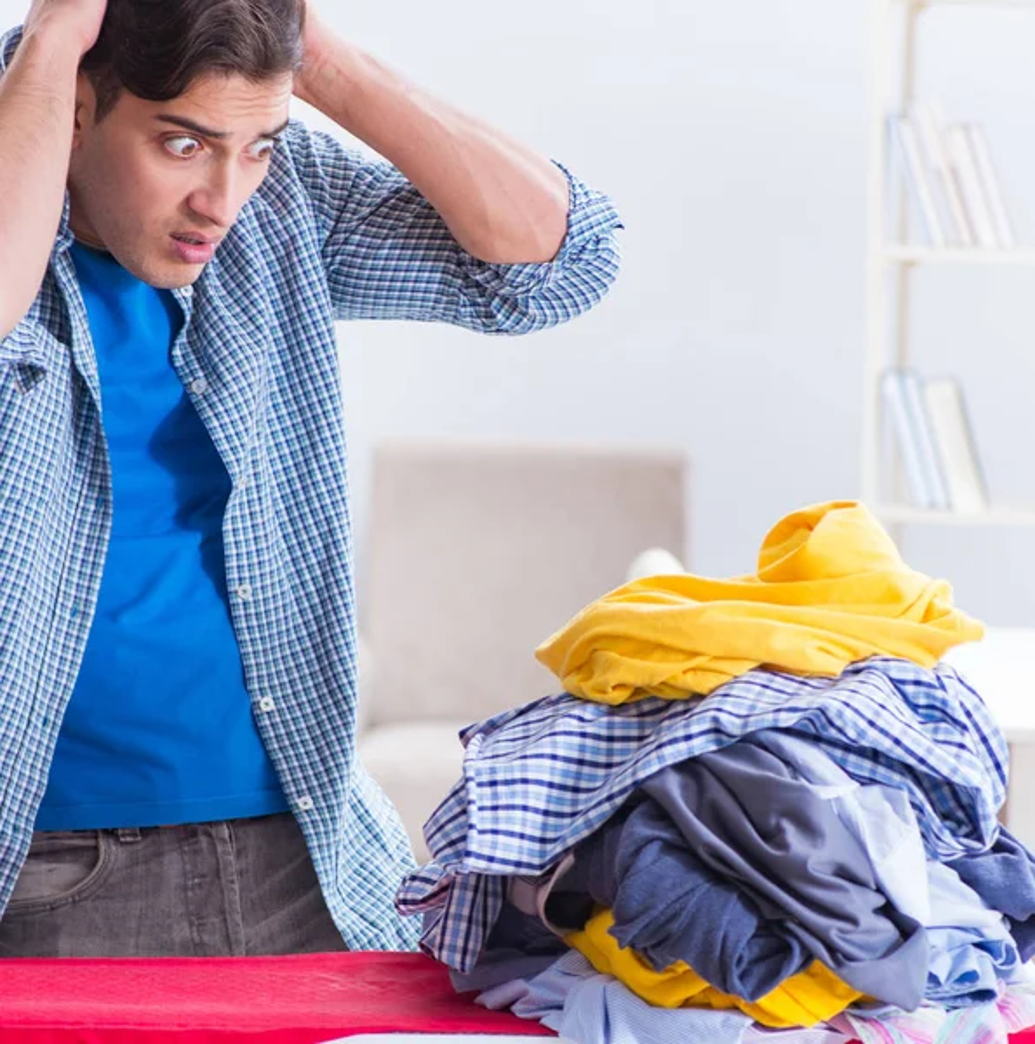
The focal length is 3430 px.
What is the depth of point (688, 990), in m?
2.877
